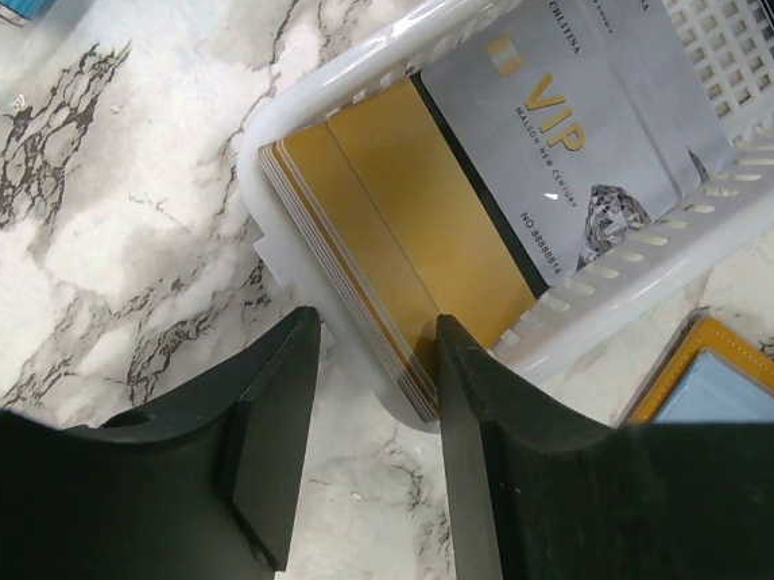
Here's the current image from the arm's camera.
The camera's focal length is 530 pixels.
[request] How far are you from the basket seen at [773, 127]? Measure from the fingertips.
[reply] 167 mm.
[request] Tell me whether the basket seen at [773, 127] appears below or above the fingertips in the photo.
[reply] Above.
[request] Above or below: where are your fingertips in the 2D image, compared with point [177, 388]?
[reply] Above.
